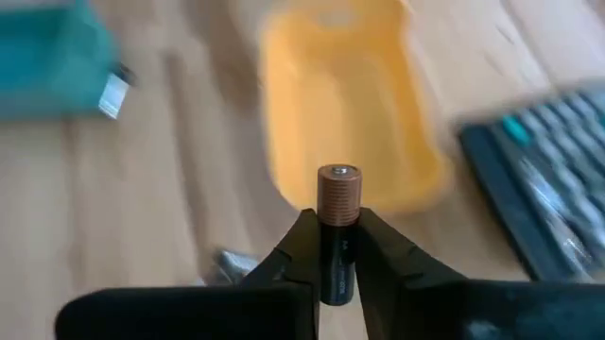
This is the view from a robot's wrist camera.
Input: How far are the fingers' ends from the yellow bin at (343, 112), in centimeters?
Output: 16.2
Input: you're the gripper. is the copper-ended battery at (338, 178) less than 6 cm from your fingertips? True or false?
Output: True.
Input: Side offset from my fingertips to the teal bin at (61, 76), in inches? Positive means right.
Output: -7.9
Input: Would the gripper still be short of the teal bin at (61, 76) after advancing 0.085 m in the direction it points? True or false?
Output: True.
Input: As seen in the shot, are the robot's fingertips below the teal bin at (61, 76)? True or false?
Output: True.
